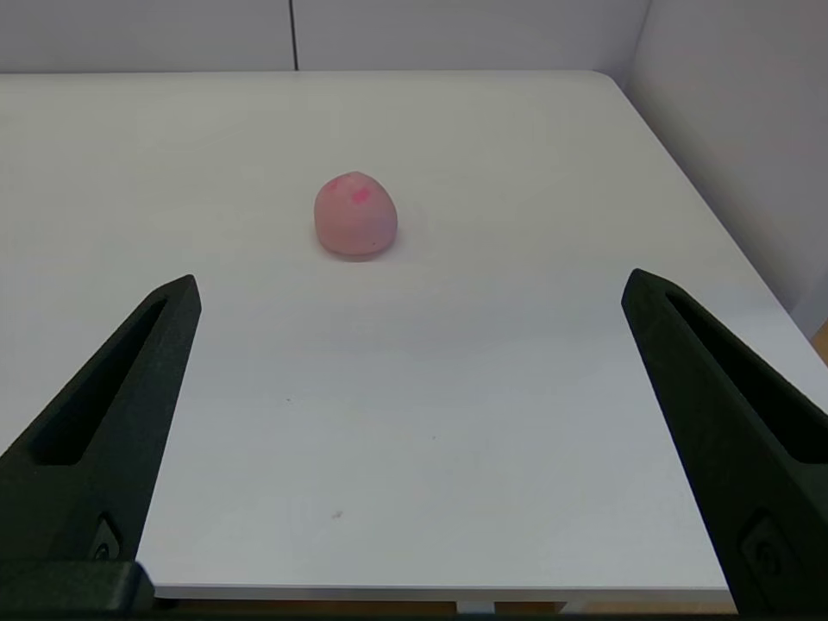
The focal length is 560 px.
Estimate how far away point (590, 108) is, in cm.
57.8
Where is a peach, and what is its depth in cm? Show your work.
Location: (354, 216)
Edges: (355, 172), (355, 260)
Apparent span = 260 - 172 = 88 px
Real span: about 6.3 cm
Depth = focal length * real span / apparent span = 560 * 6.3 / 88 = 40.1 cm
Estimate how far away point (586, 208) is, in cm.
44.7
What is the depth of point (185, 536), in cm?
25.7
